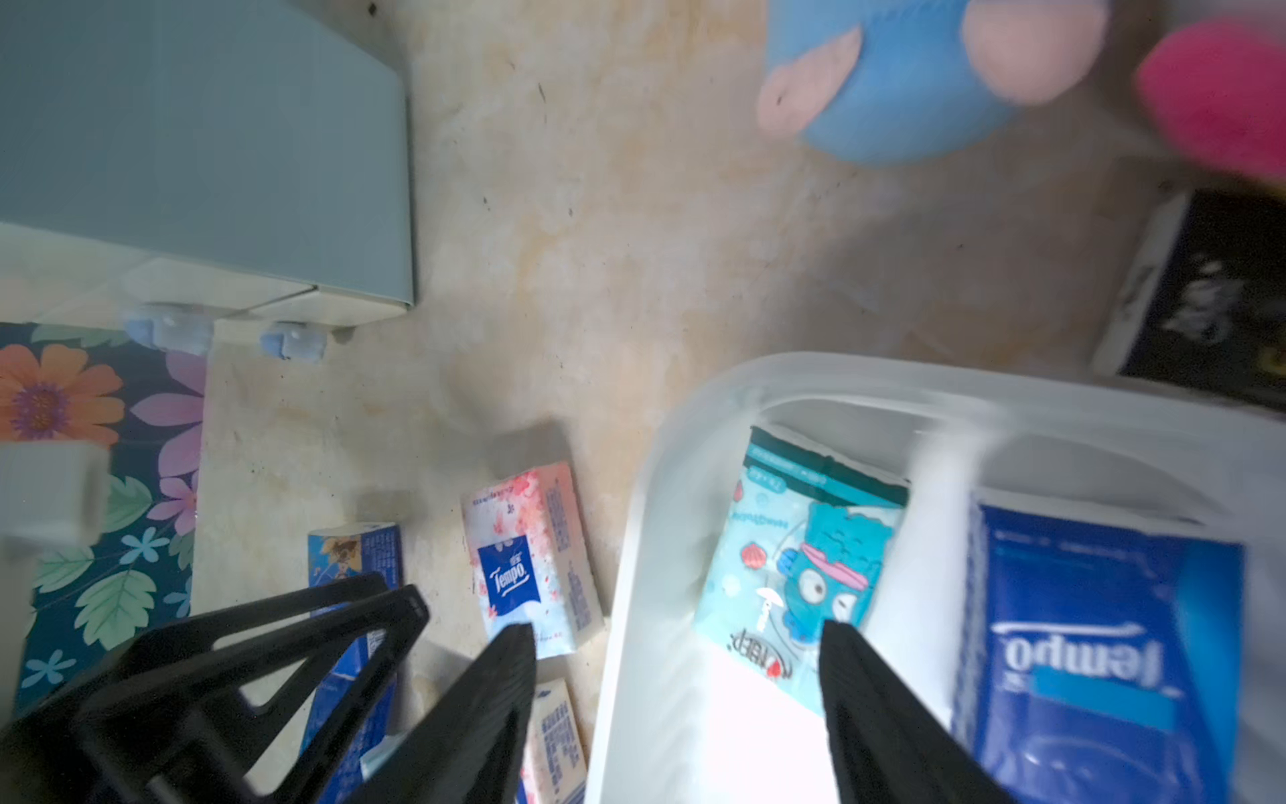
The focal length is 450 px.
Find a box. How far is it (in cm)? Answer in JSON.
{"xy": [524, 540], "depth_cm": 19.1}
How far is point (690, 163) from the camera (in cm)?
19.2
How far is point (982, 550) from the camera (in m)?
0.127
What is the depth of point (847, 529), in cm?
13.6
